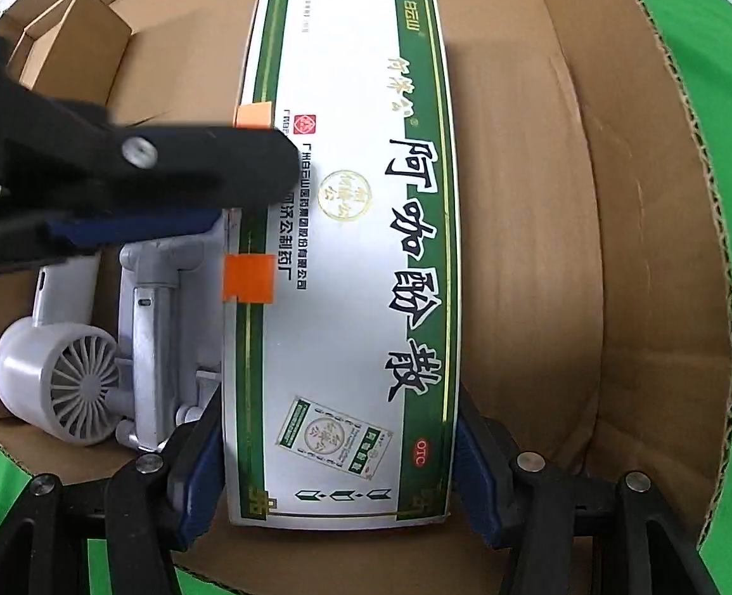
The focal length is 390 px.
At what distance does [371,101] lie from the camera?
11.2 cm

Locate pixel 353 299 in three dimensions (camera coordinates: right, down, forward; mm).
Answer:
(-4, 0, 112)

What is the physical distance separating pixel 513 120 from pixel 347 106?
88 millimetres

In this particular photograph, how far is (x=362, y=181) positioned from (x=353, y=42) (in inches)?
2.00

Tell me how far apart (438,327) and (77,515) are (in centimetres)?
11.3

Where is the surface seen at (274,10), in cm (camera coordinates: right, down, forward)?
(-3.1, -10.3, 10.9)

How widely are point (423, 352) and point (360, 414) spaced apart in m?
0.026

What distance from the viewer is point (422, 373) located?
4.48 inches

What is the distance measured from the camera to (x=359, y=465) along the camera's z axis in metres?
0.108

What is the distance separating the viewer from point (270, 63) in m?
0.110

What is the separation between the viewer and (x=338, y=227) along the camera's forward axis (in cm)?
11.2

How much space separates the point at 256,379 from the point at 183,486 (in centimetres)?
3.8

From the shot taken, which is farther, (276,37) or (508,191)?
(508,191)

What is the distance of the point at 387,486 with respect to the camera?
4.25 inches

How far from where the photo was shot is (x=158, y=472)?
0.080 m

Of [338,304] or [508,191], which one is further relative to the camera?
[508,191]

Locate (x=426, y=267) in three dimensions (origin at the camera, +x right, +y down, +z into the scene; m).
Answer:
(0.018, -0.009, 0.115)

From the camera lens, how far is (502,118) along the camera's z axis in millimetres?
157

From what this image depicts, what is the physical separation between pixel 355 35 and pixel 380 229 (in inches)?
2.71

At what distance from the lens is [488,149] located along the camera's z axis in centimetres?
15.6
